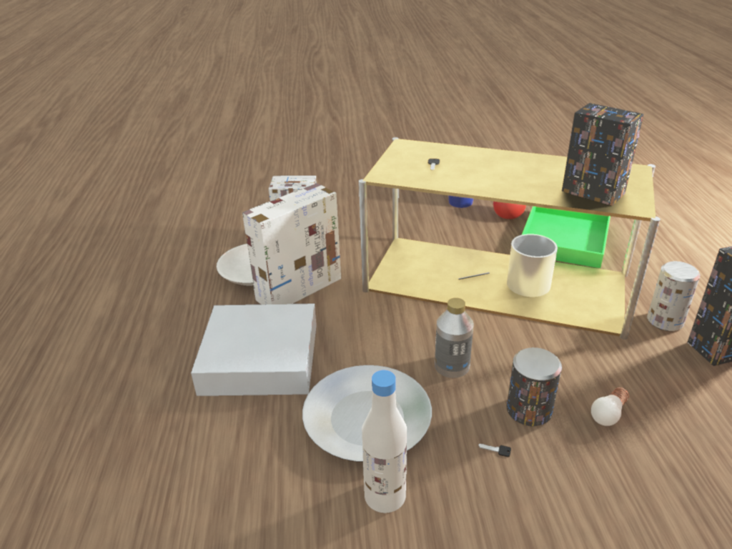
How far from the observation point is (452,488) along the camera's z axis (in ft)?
3.00

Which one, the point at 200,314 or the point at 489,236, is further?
the point at 489,236

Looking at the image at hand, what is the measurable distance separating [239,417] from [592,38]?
8.930ft

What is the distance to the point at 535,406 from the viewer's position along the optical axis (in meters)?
0.98

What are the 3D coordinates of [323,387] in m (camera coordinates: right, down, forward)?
(-0.073, 0.194, 1.066)

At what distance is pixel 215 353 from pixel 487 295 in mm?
562

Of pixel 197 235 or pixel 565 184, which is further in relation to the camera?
pixel 197 235

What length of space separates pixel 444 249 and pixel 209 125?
44.13 inches

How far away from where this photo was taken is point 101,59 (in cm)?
290.8

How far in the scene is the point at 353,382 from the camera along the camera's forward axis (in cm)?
108.5

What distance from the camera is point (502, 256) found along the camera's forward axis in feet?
4.63

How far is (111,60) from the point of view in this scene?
289.4cm

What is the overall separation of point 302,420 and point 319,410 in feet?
0.10

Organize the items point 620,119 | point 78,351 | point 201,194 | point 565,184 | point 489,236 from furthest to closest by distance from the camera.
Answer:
point 201,194
point 489,236
point 78,351
point 565,184
point 620,119

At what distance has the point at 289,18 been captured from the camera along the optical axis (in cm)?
352.3

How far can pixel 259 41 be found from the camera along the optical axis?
10.208 feet

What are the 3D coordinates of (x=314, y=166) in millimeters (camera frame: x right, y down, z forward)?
(-154, -321, 1858)
